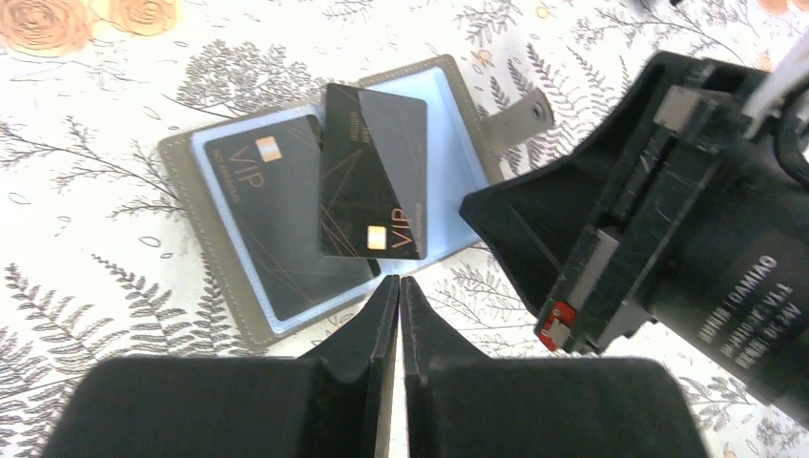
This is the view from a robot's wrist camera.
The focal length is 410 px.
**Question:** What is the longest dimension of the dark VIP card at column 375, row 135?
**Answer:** about 8.3cm

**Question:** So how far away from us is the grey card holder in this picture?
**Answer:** about 22.4cm

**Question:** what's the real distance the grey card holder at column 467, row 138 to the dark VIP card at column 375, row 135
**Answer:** about 5.3cm

